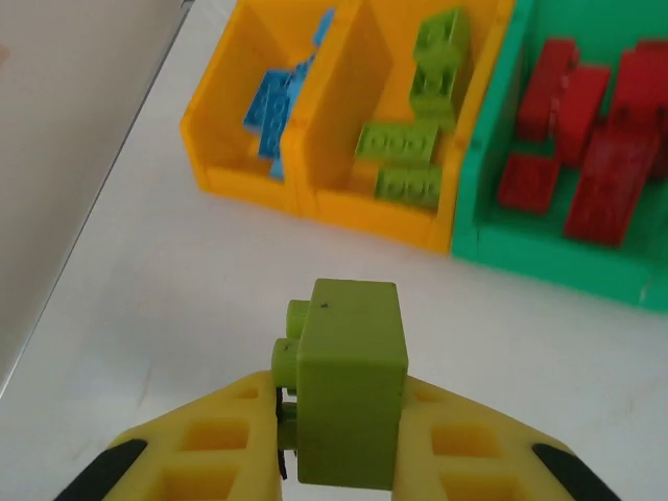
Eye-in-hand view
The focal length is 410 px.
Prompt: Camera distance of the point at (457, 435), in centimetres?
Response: 6.9 cm.

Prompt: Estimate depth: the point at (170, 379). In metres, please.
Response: 0.373 m.

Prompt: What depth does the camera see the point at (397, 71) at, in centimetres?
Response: 36.1 cm.

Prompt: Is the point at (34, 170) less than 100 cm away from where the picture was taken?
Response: Yep.

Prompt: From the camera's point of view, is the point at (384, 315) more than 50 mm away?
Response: Yep.

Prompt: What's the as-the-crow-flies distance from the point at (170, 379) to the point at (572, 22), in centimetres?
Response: 41.8 cm.

